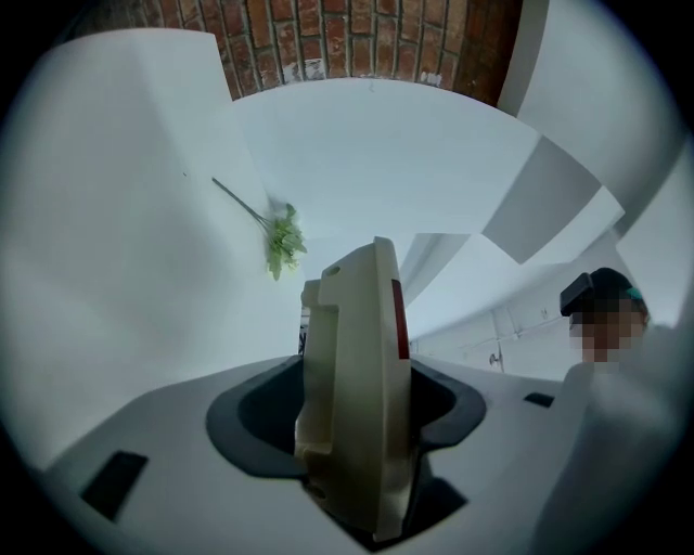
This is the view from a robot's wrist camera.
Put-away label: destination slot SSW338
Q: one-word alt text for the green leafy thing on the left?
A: Plant
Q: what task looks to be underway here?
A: gripping or moving a pale plastic object
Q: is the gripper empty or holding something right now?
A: holding something
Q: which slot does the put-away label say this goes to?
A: The label says it goes to slot SSW338.
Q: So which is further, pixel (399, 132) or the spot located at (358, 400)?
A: Pixel (399, 132).
